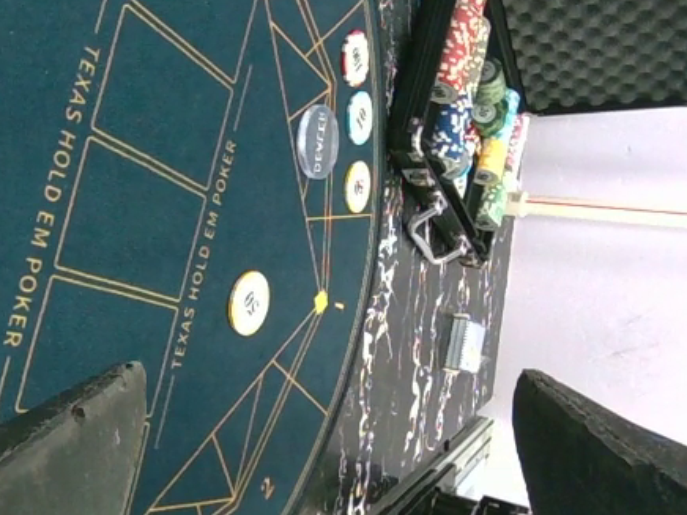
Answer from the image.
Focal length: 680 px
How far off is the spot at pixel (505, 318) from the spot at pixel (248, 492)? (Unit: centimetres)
I'd say 72.2 centimetres.

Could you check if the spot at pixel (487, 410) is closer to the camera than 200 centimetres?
yes

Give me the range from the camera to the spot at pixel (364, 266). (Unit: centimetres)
Approximately 57.7 centimetres.

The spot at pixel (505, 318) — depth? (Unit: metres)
About 1.098 metres from the camera.

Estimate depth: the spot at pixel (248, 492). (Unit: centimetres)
45.6 centimetres from the camera.

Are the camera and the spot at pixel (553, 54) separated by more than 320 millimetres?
yes

